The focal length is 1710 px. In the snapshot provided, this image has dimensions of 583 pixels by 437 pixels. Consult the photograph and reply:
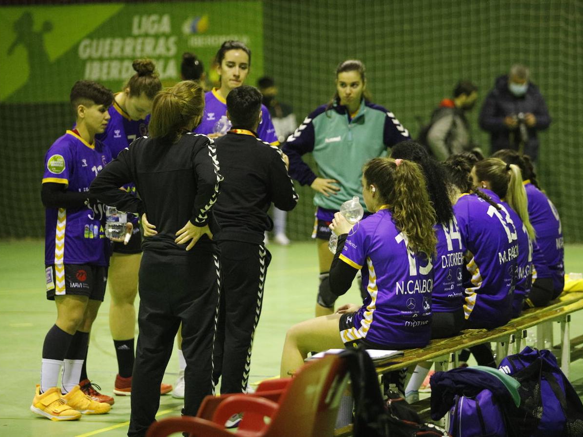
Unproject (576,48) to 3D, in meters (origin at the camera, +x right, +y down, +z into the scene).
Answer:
(3.76, -2.24, 22.53)

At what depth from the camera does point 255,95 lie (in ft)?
26.4

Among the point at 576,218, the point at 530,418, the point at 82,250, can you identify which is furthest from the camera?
the point at 576,218

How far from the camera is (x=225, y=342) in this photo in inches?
317

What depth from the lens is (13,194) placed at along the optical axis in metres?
26.0

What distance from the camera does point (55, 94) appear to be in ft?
81.9

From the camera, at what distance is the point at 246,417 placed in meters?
5.38

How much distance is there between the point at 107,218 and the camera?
8449 mm

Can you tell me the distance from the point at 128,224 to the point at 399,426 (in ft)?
8.73

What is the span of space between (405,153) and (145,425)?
1.97m

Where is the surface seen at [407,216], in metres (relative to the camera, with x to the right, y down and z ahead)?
(0.47, -0.01, 6.94)

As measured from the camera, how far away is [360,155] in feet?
34.6

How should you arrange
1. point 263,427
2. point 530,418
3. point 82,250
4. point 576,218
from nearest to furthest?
point 263,427
point 530,418
point 82,250
point 576,218

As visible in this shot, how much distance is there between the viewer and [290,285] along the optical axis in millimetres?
17078

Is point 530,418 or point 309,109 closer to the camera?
point 530,418

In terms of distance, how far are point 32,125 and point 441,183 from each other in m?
18.6

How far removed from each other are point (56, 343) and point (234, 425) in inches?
38.2

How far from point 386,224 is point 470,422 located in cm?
86

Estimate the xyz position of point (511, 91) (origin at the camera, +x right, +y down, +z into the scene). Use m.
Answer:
(2.70, -1.56, 20.94)

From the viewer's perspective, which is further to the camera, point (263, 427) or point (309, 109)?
point (309, 109)

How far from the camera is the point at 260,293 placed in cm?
809

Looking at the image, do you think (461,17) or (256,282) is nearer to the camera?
(256,282)

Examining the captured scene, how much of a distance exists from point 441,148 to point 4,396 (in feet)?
34.8
